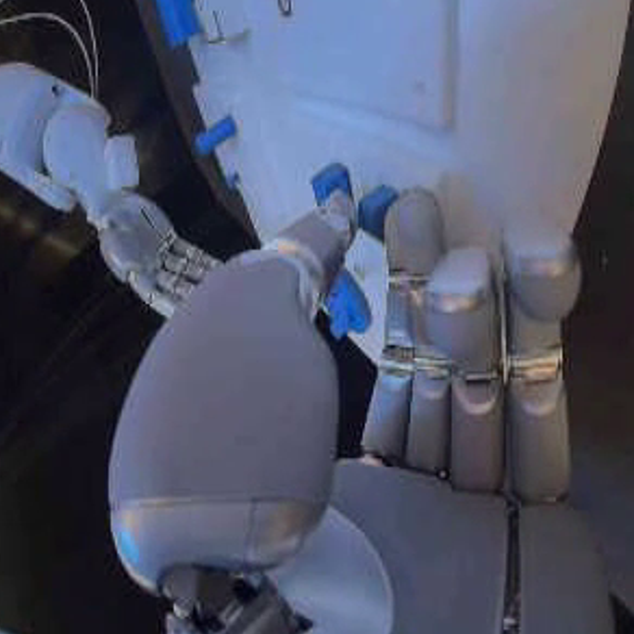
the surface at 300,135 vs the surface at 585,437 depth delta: 6.4 centimetres
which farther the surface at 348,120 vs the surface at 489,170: the surface at 348,120
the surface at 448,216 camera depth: 11.7 centimetres
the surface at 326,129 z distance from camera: 15.1 centimetres
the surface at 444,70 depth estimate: 7.7 centimetres
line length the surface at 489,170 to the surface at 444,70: 3.3 centimetres
